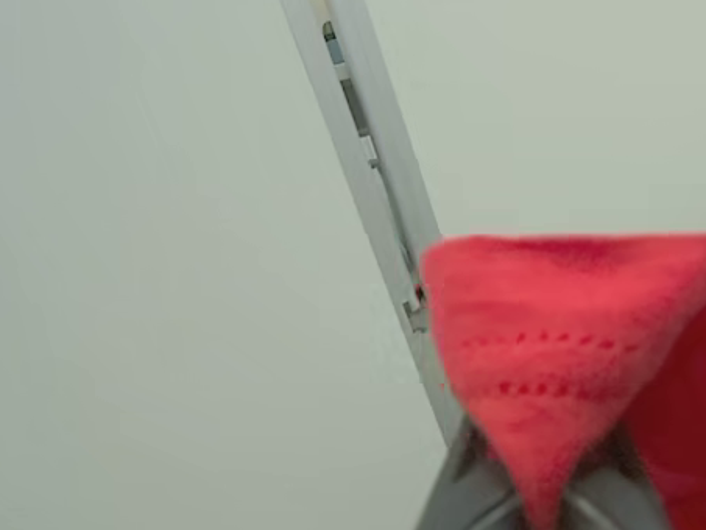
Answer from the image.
range to the spot at pixel [212, 204]:
0.76 meters
Euclidean the spot at pixel [321, 407]–the spot at pixel [332, 144]:
0.27 meters
nearer of the spot at pixel [653, 77] and the spot at pixel [287, 45]:
The spot at pixel [287, 45]
the spot at pixel [212, 204] ↔ the spot at pixel [119, 306] distance:
0.12 meters
